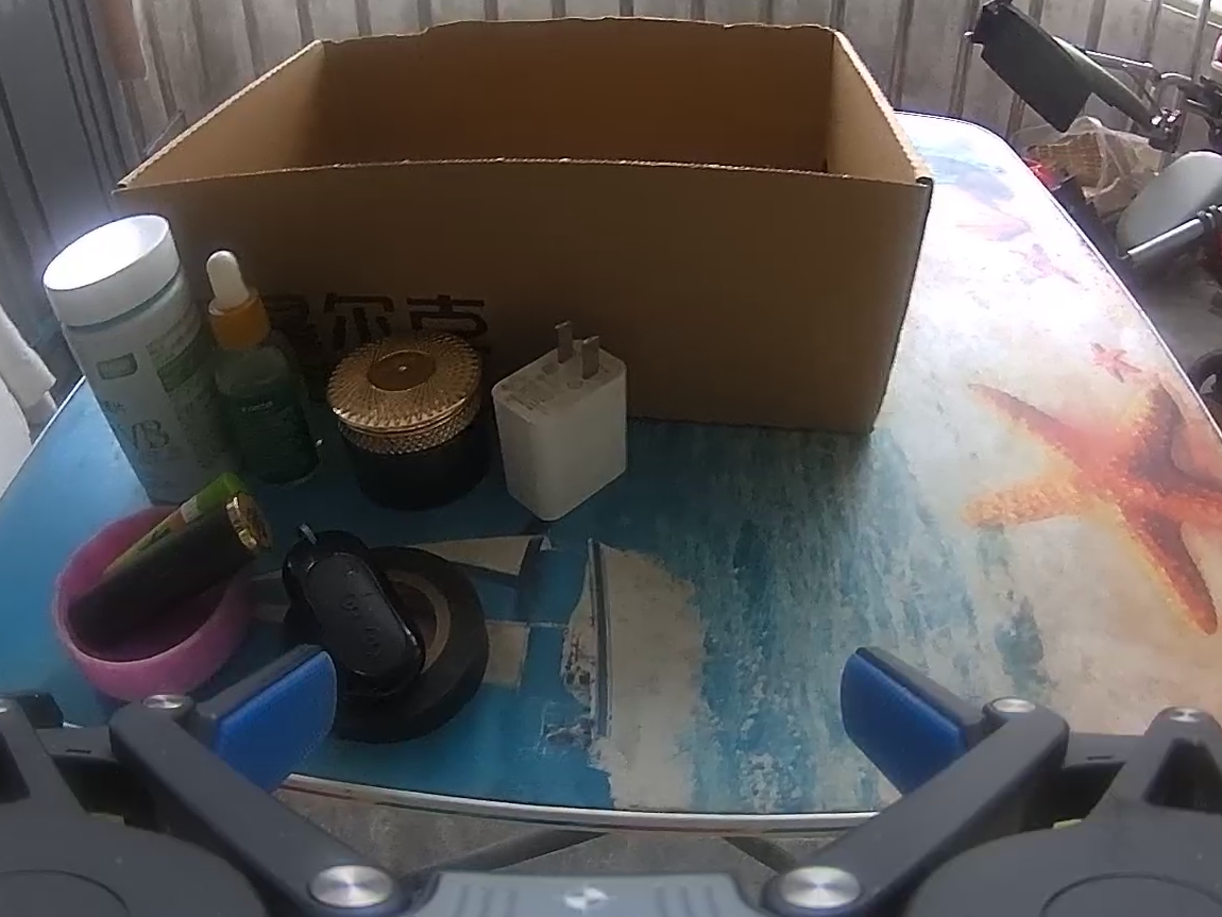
Tracing a straight line with your finger from the white charger plug toward the white-capped vitamin bottle at column 135, row 351, do you move left or right?
=> Left.
Sliding the green dropper bottle at column 257, row 372 straight sideways in the image until it meets the white charger plug, which direction would it travel: right or left?
=> Right.
Would a hand coming straight in from the right edge of the frame pass the black tube's horizontal position before reaching the gold-lidded dark jar's?
=> No.
If a robot asked for the item further right, in the camera's view, chose wrongly, which did it take, the black key fob or the black tube?
=> The black tube.
Turn the image a quarter turn anticlockwise: which of the white-capped vitamin bottle at column 135, row 351 or the black tape roll is then nearer the left-hand edge?
=> The white-capped vitamin bottle.
If I poke the right side of the black key fob, as seen in the image, does it move closer to the white-capped vitamin bottle at column 135, row 351?
=> Yes.
